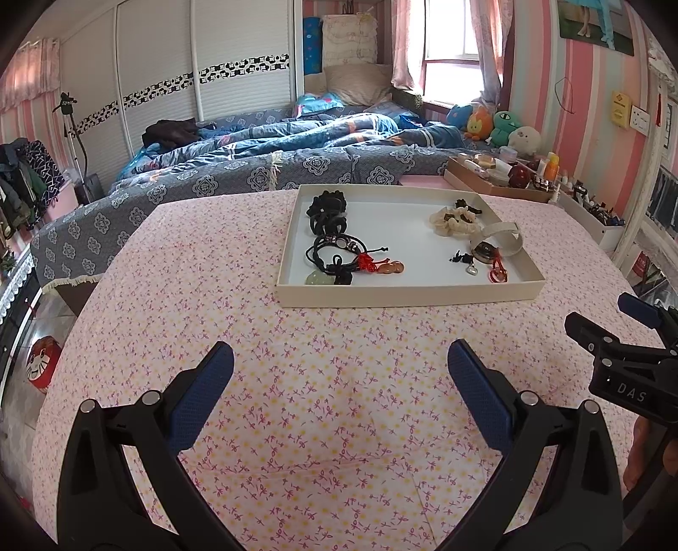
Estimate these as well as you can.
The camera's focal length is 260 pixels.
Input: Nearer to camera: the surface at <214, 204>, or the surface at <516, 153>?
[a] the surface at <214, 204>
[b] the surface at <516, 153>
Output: a
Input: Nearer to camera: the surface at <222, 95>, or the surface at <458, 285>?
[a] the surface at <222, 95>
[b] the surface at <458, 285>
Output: b
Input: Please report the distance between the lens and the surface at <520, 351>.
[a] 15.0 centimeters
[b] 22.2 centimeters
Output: b
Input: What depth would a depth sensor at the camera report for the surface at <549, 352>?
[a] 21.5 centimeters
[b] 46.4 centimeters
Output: a
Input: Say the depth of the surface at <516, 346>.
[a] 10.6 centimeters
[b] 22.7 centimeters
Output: b
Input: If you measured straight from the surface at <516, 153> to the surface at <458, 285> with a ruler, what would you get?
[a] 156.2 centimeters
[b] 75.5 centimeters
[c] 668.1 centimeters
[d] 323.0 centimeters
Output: b
